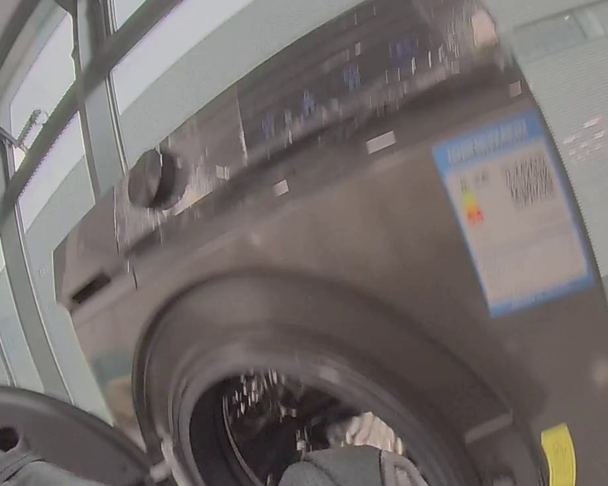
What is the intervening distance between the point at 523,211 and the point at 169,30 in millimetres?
1734

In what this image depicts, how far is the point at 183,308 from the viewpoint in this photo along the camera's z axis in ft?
1.072

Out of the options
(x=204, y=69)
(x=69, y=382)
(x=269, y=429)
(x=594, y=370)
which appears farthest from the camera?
(x=69, y=382)

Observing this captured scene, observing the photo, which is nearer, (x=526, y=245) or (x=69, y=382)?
(x=526, y=245)

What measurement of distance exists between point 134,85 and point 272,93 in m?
1.639

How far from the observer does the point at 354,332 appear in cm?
24.2

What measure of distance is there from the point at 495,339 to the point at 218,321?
232 mm

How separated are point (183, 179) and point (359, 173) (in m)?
0.155

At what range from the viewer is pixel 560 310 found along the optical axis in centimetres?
16.4

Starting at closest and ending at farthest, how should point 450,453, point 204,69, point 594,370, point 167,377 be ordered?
point 594,370 < point 450,453 < point 167,377 < point 204,69

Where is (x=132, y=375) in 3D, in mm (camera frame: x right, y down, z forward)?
(-212, 154, 385)

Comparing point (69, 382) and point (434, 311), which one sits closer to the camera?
point (434, 311)

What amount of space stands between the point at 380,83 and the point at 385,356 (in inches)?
7.20

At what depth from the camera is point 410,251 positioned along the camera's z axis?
20.7cm

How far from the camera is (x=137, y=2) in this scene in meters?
1.503

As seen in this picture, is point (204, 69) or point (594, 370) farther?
point (204, 69)

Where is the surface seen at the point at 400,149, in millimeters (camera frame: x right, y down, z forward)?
(58, -58, 204)

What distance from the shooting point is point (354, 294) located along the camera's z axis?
0.233 meters

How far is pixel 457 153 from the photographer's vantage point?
18.8cm

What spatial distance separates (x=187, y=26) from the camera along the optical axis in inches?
53.75

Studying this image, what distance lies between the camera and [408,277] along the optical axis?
0.210m

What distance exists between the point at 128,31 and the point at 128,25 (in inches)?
1.14

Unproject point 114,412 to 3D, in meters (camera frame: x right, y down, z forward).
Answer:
(-0.274, 0.230, 0.429)
